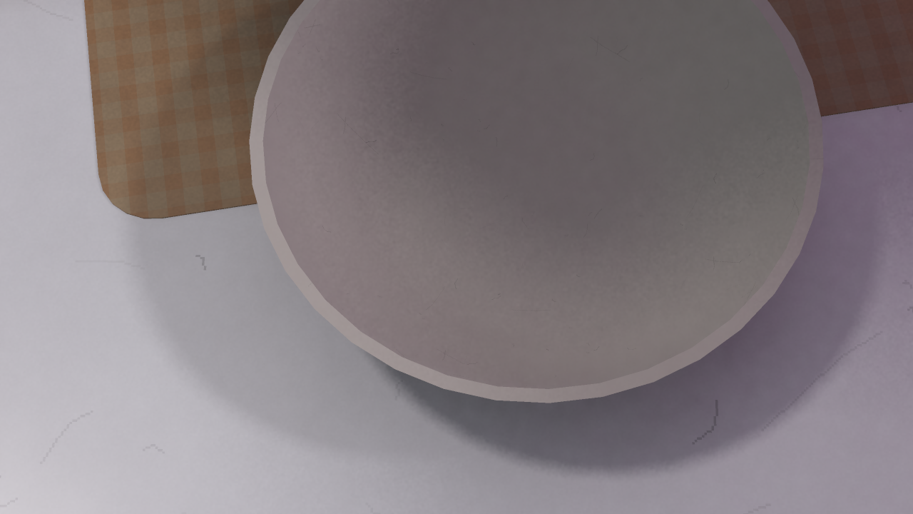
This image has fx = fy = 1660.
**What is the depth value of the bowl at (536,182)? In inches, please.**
15.3 inches

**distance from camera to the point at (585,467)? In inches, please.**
14.4 inches

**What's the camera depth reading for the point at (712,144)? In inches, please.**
15.2 inches

